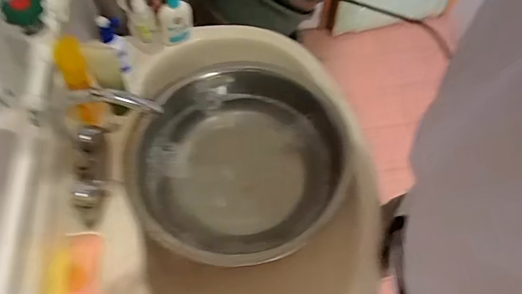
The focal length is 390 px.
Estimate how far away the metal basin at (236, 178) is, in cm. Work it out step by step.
Edges: (124, 166), (345, 166)
True span ~ 39.8 cm
Apparent span = 345 - 124 = 221 px
Depth = focal length * true span / apparent span = 390 * 39.8 / 221 = 70.2 cm
